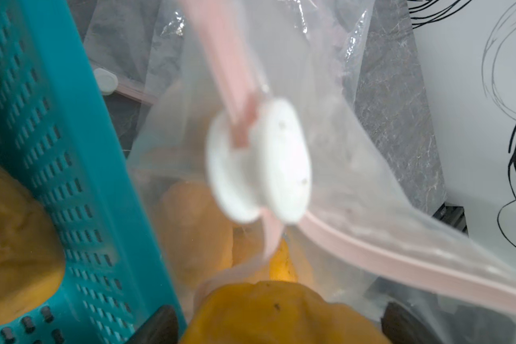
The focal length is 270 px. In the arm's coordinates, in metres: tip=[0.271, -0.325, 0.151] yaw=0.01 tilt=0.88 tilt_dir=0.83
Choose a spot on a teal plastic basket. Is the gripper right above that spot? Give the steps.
Teal plastic basket: pixel (46, 132)
Where the gripper would land: (278, 319)
Offset right in the picture ≈ -0.069 m
Offset up in the picture ≈ 0.067 m
Picture right, in the arm's axes = (cos(yaw), sin(yaw)) = (cos(0.01), sin(0.01)) = (1.000, 0.010)
Picture up, in the arm's axes = (-sin(yaw), cos(yaw)) = (-0.010, 1.000)
Move = offset right · picture right + offset up · picture up = -0.069 · (1.000, 0.010) + 0.067 · (-0.010, 1.000) = (-0.070, 0.066) m
New position = tip + move = (0.271, -0.325) + (-0.070, 0.066) = (0.201, -0.259) m
Length of the move = √((-0.070)² + 0.066²) = 0.096 m
Lined up (within 0.02 m)? 0.096 ≥ 0.02, so no
